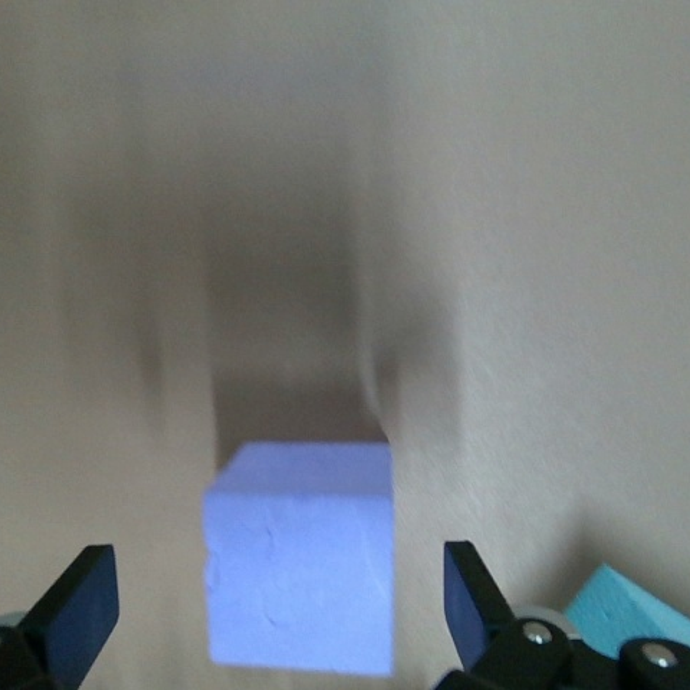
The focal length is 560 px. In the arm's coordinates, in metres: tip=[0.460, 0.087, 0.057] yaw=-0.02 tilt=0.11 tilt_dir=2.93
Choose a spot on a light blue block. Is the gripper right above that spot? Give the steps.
Light blue block: at (296, 513)
Spot straight below the gripper: (282, 548)
Offset right in the image ≈ 0.005 m
Offset up in the image ≈ 0.010 m
Image right, in the arm's axes = (cos(yaw), sin(yaw)) = (cos(-0.02), sin(-0.02)) = (1.000, -0.020)
Image up, in the arm's axes = (-sin(yaw), cos(yaw)) = (0.020, 1.000)
Move = offset right * image right + offset up * image up = 0.005 * (1.000, -0.020) + 0.010 * (0.020, 1.000) = (0.005, 0.010) m
New position = tip + move = (0.460, 0.087) + (0.005, 0.010) = (0.465, 0.097) m
Length of the move = sqrt(0.005^2 + 0.010^2) = 0.011 m
Lined up (within 0.02 m)? 0.011 < 0.02, so yes
